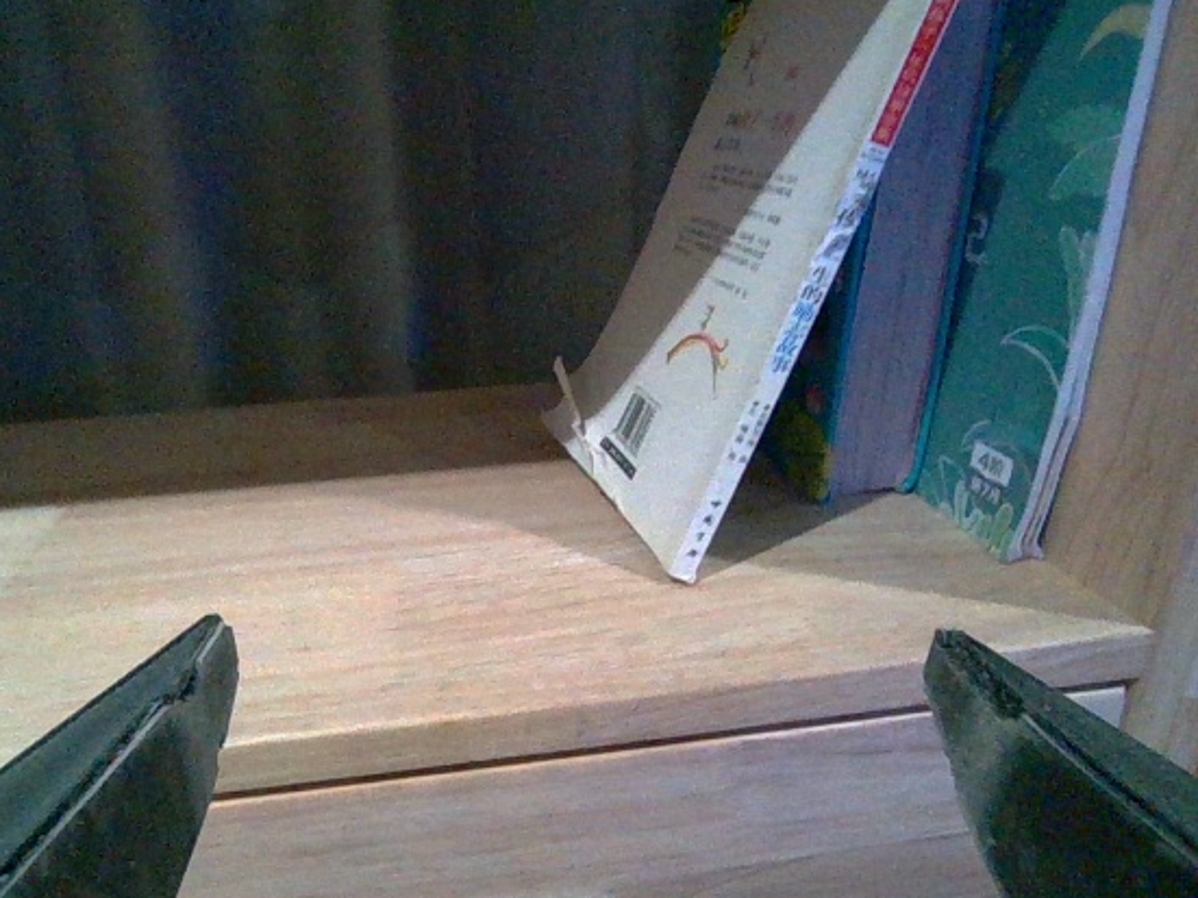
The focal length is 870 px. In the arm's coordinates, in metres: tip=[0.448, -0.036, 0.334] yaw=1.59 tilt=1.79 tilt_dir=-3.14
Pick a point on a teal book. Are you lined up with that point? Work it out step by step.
Teal book: pixel (1038, 266)
Going straight down, the gripper lands: below the image
Error right in the image ≈ 0.164 m
Error up in the image ≈ 0.187 m
Image right, in the arm's axes = (cos(yaw), sin(yaw)) = (cos(1.59), sin(1.59)) = (-0.019, 1.000)
Image up, in the arm's axes = (-sin(yaw), cos(yaw)) = (-1.000, -0.019)
Move = error right × image right + error up × image up = 0.164 × (-0.019, 1.000) + 0.187 × (-1.000, -0.019) = (-0.190, 0.160) m
Target = tip + move = (0.448, -0.036) + (-0.190, 0.160) = (0.258, 0.124) m
Length of the move = √((-0.190)² + 0.160²) = 0.248 m
Lined up (within 0.02 m)? 0.248 ≥ 0.02, so no
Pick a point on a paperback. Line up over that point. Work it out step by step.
Paperback: pixel (766, 266)
Going straight down, the gripper lands: below the image
Error right in the image ≈ 0.081 m
Error up in the image ≈ 0.196 m
Image right, in the arm's axes = (cos(yaw), sin(yaw)) = (cos(1.59), sin(1.59)) = (-0.019, 1.000)
Image up, in the arm's axes = (-sin(yaw), cos(yaw)) = (-1.000, -0.019)
Move = error right × image right + error up × image up = 0.081 × (-0.019, 1.000) + 0.196 × (-1.000, -0.019) = (-0.198, 0.077) m
Target = tip + move = (0.448, -0.036) + (-0.198, 0.077) = (0.250, 0.041) m
Length of the move = √((-0.198)² + 0.077²) = 0.212 m
Lined up before moving (within 0.02 m)? 0.212 ≥ 0.02, so no
